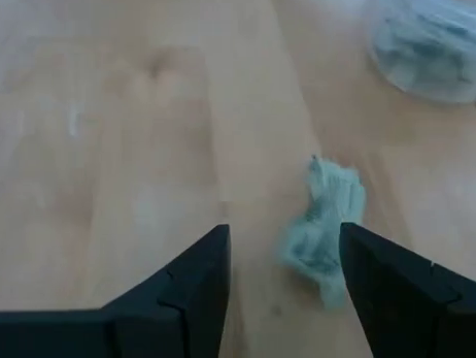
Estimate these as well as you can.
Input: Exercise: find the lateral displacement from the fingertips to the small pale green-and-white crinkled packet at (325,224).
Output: 1.6 centimetres to the right
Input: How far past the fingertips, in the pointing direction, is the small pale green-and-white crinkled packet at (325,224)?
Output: approx. 0.8 centimetres
